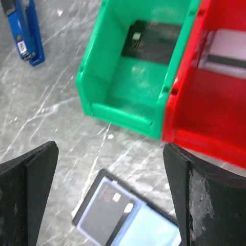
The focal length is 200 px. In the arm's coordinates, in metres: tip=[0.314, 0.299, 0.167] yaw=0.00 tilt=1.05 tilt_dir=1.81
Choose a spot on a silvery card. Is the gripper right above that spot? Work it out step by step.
Silvery card: at (240, 56)
Where the gripper would land: (157, 145)
Gap right in the image ~ 0.112 m
Gap up in the image ~ 0.116 m
Image right, in the arm's axes = (cos(yaw), sin(yaw)) = (cos(0.00), sin(0.00)) = (1.000, 0.000)
Image up, in the arm's axes = (-sin(yaw), cos(yaw)) = (0.000, 1.000)
Move = gap right * image right + gap up * image up = 0.112 * (1.000, 0.000) + 0.116 * (0.000, 1.000) = (0.112, 0.116) m
Goal = tip + move = (0.314, 0.299) + (0.112, 0.116) = (0.426, 0.415) m
Distance to move = sqrt(0.112**2 + 0.116**2) = 0.161 m
Lined up (within 0.02 m)? 0.161 >= 0.02, so no
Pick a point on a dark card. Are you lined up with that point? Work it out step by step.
Dark card: at (103, 202)
Where the gripper would land: (157, 145)
Gap right in the image ~ -0.082 m
Gap up in the image ~ -0.087 m
Image right, in the arm's axes = (cos(yaw), sin(yaw)) = (cos(0.00), sin(0.00)) = (1.000, 0.000)
Image up, in the arm's axes = (-sin(yaw), cos(yaw)) = (0.000, 1.000)
Move = gap right * image right + gap up * image up = -0.082 * (1.000, 0.000) + (-0.087) * (0.000, 1.000) = (-0.082, -0.087) m
Goal = tip + move = (0.314, 0.299) + (-0.082, -0.087) = (0.232, 0.212) m
Distance to move = sqrt((-0.082)**2 + (-0.087)**2) = 0.120 m
Lined up (within 0.02 m)? 0.120 >= 0.02, so no
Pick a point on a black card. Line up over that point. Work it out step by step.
Black card: at (152, 41)
Where the gripper would land: (157, 145)
Gap right in the image ~ -0.002 m
Gap up in the image ~ 0.159 m
Image right, in the arm's axes = (cos(yaw), sin(yaw)) = (cos(0.00), sin(0.00)) = (1.000, 0.000)
Image up, in the arm's axes = (-sin(yaw), cos(yaw)) = (0.000, 1.000)
Move = gap right * image right + gap up * image up = -0.002 * (1.000, 0.000) + 0.159 * (0.000, 1.000) = (-0.002, 0.159) m
Goal = tip + move = (0.314, 0.299) + (-0.002, 0.159) = (0.312, 0.458) m
Distance to move = sqrt((-0.002)**2 + 0.159**2) = 0.159 m
Lined up already (within 0.02 m)? 0.159 >= 0.02, so no
